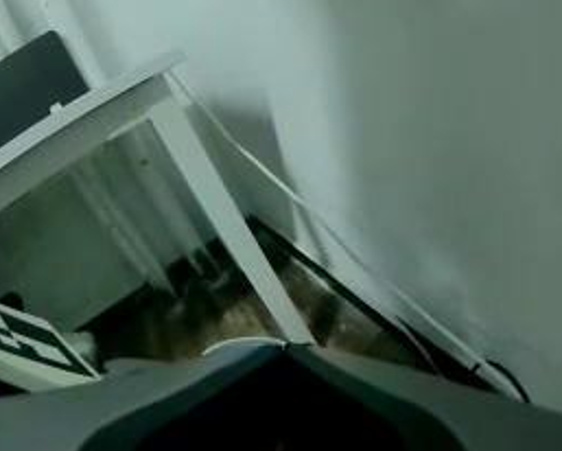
Taking depth into account, what's the distance between the point at 243,49 and the point at 331,112?
A. 11 centimetres
B. 5 centimetres
C. 49 centimetres
D. 23 centimetres
D.

Taking depth into account, what's the distance between the point at 434,1 and the point at 9,77?
A. 109 centimetres
B. 154 centimetres
A.

Taking depth into account, what's the distance between the point at 202,132 and the point at 116,246?
A. 54 centimetres
B. 101 centimetres
C. 29 centimetres
D. 15 centimetres
A.

What distance separates the point at 110,49 from the camera?
A. 45 centimetres
B. 97 centimetres
C. 21 centimetres
D. 10 centimetres
B.

